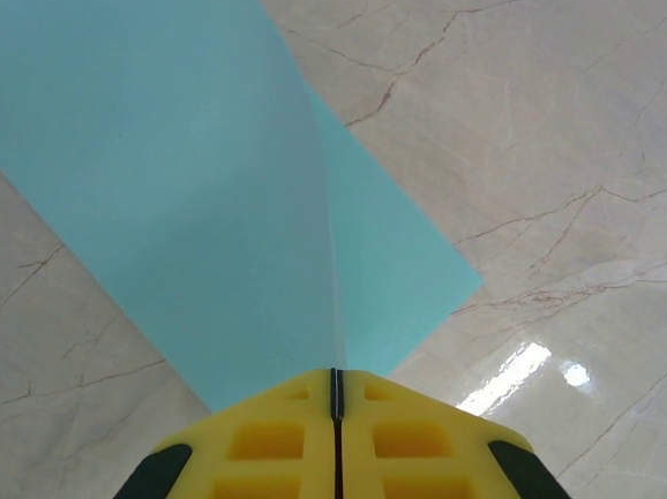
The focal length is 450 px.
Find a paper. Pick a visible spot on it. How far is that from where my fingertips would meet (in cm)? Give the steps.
Where the fingertips would meet: at (337, 395), depth ~ 9.3 cm
Paper: at (144, 106), depth ~ 15.1 cm
Forward = object depth - fingertip depth = 15.1 - 9.3 = 5.8 cm
Right of the fingertips ~ -6.4 cm
Down from the fingertips ~ -7.5 cm
Straight-line distance = sqrt(forward**2 + right**2 + down**2) = sqrt(5.8**2 + (-6.4)**2 + (-7.5)**2) = 11.4 cm
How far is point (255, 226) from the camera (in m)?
0.151
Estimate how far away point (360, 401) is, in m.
0.075
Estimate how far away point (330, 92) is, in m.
0.161
